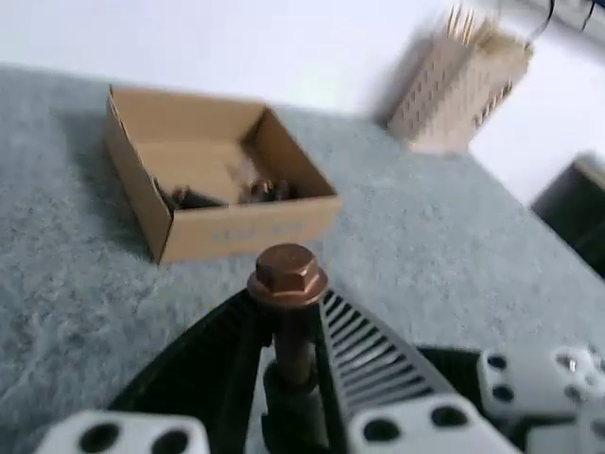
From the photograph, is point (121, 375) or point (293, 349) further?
point (121, 375)

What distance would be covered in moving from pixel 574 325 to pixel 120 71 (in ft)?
1.765

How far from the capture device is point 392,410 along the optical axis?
77mm

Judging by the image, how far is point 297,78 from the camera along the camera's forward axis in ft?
1.703

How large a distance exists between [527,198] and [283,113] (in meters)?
0.622

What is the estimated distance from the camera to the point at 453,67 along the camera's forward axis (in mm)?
545

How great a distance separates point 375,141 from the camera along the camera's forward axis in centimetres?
60.8

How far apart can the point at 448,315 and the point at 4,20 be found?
0.462 metres

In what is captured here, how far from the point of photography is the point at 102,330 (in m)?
0.247

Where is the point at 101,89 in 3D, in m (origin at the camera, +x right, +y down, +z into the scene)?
(-0.201, -0.138, 0.430)

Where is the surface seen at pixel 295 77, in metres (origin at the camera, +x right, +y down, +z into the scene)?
(-0.008, -0.182, 0.517)

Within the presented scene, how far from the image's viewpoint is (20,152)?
325mm

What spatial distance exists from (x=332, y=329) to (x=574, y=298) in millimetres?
501

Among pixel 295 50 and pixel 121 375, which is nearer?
pixel 121 375

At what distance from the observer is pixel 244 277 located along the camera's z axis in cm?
32.0

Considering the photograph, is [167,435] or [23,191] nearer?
[167,435]

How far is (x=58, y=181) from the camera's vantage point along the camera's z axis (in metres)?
0.319

